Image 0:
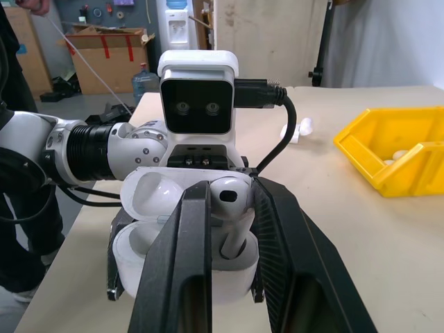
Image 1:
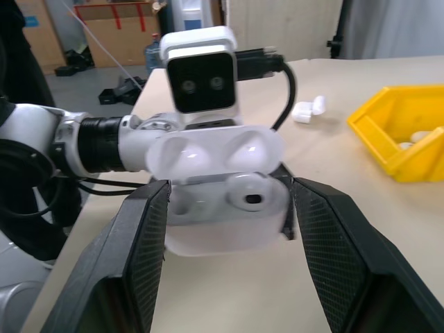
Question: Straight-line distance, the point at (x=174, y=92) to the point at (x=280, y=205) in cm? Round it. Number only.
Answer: 9

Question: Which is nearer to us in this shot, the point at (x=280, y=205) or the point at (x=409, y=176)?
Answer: point at (x=280, y=205)

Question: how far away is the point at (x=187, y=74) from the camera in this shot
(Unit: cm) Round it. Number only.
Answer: 16

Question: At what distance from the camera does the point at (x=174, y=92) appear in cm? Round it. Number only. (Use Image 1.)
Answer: 17

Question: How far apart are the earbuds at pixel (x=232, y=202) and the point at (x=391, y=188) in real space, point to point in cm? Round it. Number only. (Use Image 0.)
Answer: 31

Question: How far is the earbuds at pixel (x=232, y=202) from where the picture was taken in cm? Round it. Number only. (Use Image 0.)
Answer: 10

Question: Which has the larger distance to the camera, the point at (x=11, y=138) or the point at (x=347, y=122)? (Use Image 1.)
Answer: point at (x=347, y=122)

